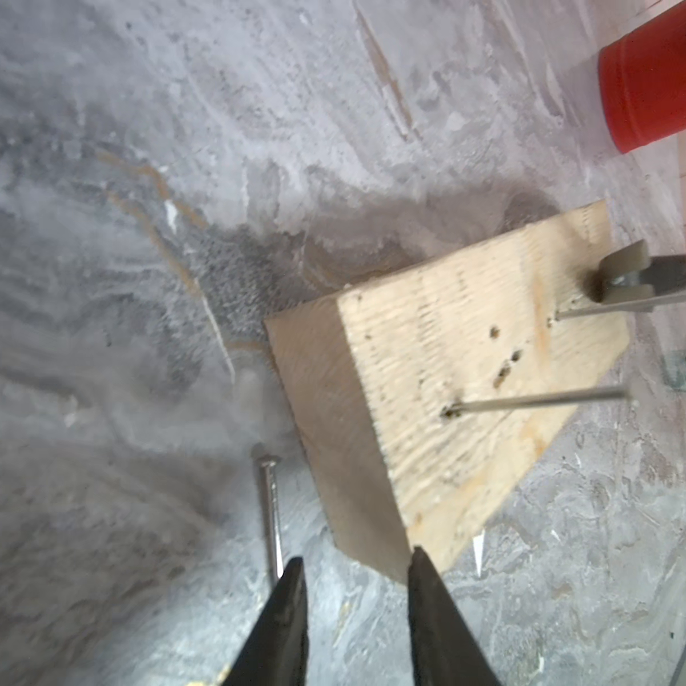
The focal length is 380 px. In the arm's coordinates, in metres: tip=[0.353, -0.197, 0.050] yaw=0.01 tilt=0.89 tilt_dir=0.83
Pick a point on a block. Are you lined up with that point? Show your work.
Block: pixel (446, 332)
Spot straight below the gripper: (289, 534)
Offset right in the image ≈ 0.027 m
Offset up in the image ≈ 0.058 m
Image right, in the arm's axes = (cos(yaw), sin(yaw)) = (cos(0.01), sin(0.01)) = (1.000, 0.010)
Image up, in the arm's axes = (-sin(yaw), cos(yaw)) = (-0.010, 1.000)
Move = offset right · image right + offset up · image up = 0.027 · (1.000, 0.010) + 0.058 · (-0.010, 1.000) = (0.026, 0.058) m
New position = tip + move = (0.353, -0.197) + (0.026, 0.058) = (0.379, -0.139) m
Distance to move = √(0.026² + 0.058²) = 0.064 m
Lined up (within 0.02 m)? 0.064 ≥ 0.02, so no
